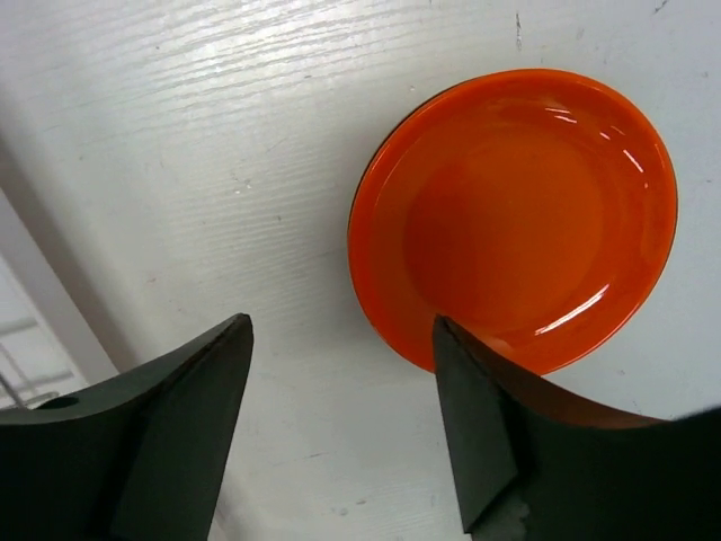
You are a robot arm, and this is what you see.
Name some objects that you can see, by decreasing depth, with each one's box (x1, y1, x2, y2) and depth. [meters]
white dish rack: [0, 192, 117, 410]; 0.239 m
orange plate: [348, 70, 677, 374]; 0.219 m

